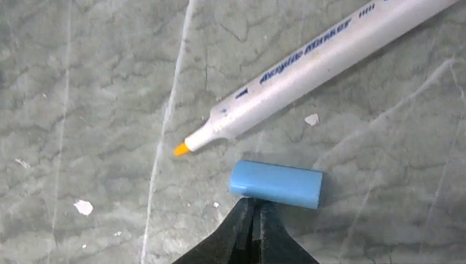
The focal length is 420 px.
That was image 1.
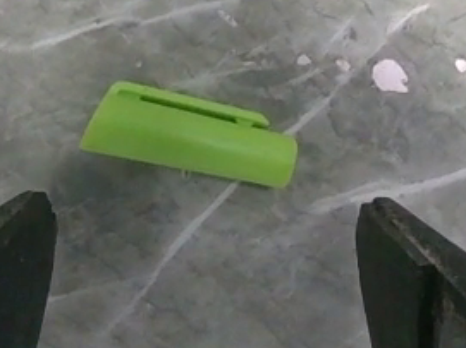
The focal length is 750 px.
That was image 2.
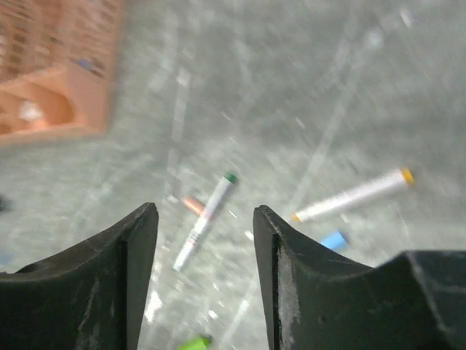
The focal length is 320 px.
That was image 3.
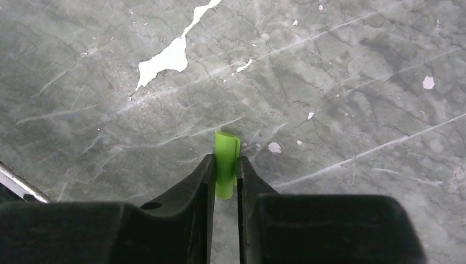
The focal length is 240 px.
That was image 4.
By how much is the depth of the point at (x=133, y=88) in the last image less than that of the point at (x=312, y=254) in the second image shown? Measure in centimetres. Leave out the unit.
2.3
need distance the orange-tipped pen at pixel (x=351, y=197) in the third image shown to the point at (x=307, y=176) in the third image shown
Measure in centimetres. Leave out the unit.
4.8
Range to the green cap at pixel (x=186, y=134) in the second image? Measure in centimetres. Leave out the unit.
14.5
